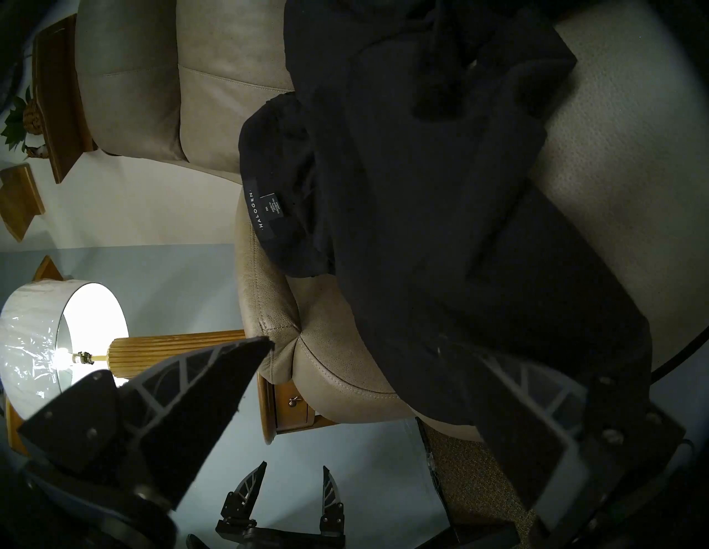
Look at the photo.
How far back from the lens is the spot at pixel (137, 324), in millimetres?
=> The camera is 1122 millimetres from the spot at pixel (137, 324).
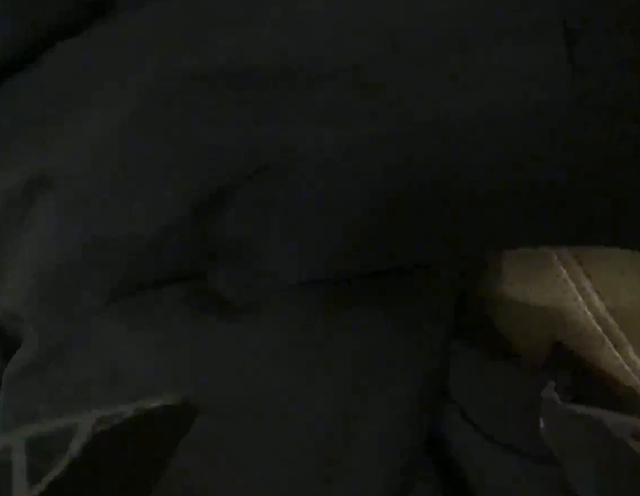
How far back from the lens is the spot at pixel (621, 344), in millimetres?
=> The camera is 136 millimetres from the spot at pixel (621, 344).
